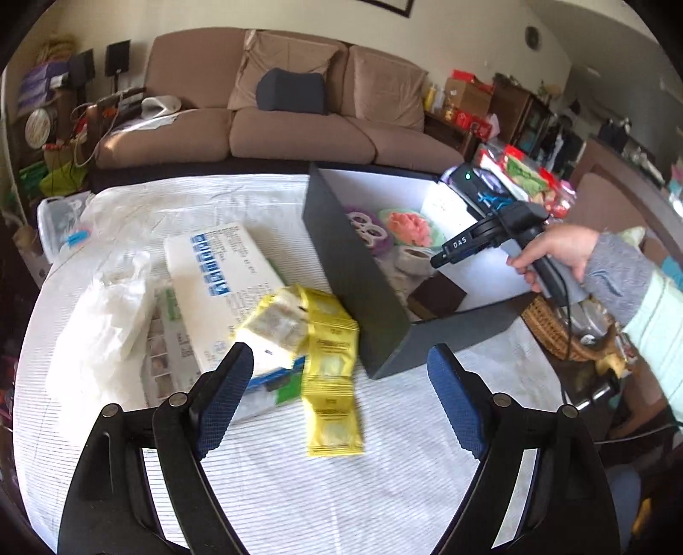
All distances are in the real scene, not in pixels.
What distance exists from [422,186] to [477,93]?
1913mm

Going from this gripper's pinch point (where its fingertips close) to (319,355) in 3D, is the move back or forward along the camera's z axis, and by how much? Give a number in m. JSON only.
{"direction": "forward", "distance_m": 0.131}

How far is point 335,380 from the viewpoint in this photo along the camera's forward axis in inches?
10.58

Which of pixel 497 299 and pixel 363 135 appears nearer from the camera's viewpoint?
pixel 497 299

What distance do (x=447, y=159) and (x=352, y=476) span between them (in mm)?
1460

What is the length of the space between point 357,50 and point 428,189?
1.32 m

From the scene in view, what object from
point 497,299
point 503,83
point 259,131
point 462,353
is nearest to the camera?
point 462,353

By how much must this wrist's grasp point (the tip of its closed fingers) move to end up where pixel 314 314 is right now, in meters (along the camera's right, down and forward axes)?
(-0.026, 0.005, 0.152)

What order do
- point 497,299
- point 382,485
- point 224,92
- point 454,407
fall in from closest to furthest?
point 454,407 → point 382,485 → point 497,299 → point 224,92

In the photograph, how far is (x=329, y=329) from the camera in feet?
0.90

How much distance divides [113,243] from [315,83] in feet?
4.09

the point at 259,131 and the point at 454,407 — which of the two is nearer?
the point at 454,407

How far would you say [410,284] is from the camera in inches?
16.52

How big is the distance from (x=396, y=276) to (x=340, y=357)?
19.8 centimetres

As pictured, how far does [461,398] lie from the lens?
0.08 metres

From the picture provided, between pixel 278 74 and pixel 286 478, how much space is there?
146.5 cm

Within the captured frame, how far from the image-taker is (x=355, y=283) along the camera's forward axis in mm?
299

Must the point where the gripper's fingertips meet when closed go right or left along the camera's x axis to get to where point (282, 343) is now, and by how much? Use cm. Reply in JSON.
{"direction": "left", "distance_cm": 5.2}

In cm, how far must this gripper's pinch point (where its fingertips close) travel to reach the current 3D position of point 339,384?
16.0

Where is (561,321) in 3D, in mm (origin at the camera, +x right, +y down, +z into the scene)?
(396, 79, 343)

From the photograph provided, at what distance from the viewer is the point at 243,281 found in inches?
12.20

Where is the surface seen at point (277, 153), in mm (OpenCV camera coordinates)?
(-240, -484, 940)

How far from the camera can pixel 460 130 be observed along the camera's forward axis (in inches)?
51.64

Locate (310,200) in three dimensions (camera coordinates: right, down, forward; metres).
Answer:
(-0.048, -0.126, 0.425)

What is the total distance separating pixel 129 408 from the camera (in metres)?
0.16

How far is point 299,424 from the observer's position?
0.23 meters

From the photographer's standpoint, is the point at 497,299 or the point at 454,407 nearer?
the point at 454,407
